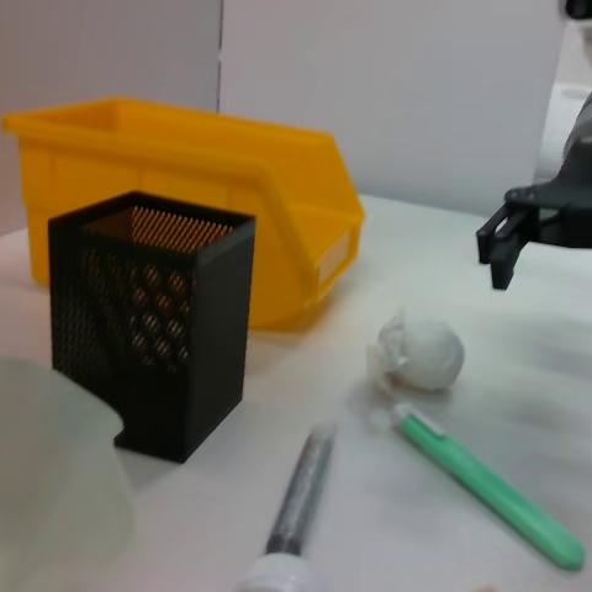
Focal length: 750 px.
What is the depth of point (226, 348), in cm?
38.6
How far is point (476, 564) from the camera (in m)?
0.324
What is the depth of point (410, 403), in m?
0.449
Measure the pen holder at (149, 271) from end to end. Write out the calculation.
Real size: about 13.3 cm
Edge pixels: (135, 450), (154, 196)
Size in pixels = sqrt((154 - 135)^2 + (450 - 196)^2) = 255 px
